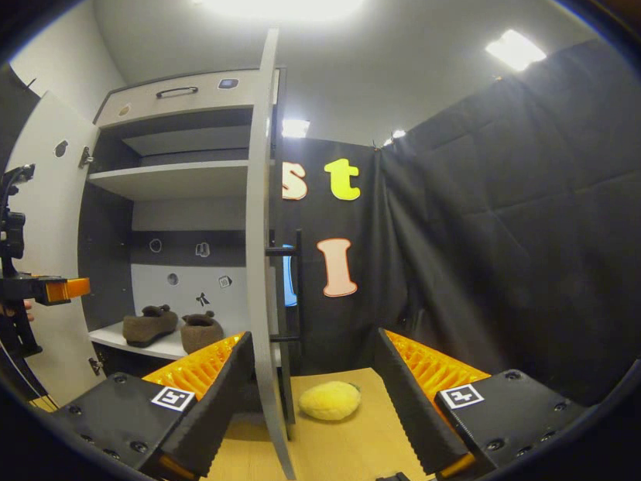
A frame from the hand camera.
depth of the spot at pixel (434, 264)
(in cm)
98.4
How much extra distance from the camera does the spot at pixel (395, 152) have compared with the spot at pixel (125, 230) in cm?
67.0
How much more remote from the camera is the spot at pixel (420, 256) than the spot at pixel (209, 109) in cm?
60.5
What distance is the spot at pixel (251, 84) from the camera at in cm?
47.5
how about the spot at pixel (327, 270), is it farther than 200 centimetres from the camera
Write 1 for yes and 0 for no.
0
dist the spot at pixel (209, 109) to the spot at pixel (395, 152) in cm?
108.9
